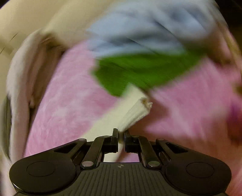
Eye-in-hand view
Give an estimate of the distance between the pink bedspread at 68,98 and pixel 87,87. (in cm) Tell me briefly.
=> Measured point to point, the pink bedspread at 68,98 and pixel 87,87 are 9.3 centimeters apart.
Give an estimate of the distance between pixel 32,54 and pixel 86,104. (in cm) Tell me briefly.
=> Measured point to point, pixel 32,54 and pixel 86,104 are 42.6 centimeters apart.
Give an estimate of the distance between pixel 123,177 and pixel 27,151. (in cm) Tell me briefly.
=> Measured point to point, pixel 123,177 and pixel 27,151 are 61.1 centimeters apart.
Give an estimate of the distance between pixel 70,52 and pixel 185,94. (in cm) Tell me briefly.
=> Measured point to point, pixel 70,52 and pixel 185,94 are 59.3 centimeters apart.
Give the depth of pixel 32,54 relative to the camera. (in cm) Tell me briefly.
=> The estimated depth of pixel 32,54 from the camera is 37.9 centimeters.
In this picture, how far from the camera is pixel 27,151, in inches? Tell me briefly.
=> Seen from the camera, pixel 27,151 lies at a depth of 15.4 inches.
